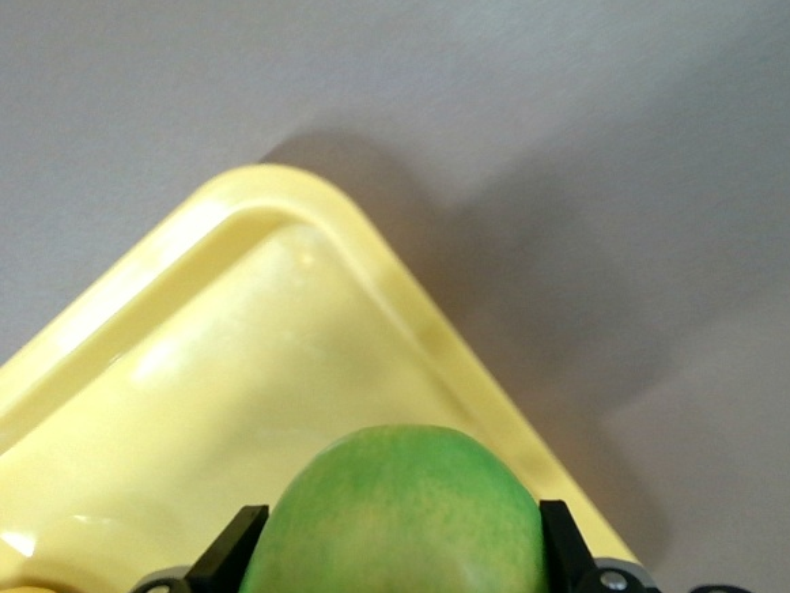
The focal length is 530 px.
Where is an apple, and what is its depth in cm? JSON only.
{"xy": [403, 541], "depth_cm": 11.1}
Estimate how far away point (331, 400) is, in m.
0.222
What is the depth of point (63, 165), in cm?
19.1
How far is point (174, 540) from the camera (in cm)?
25.7
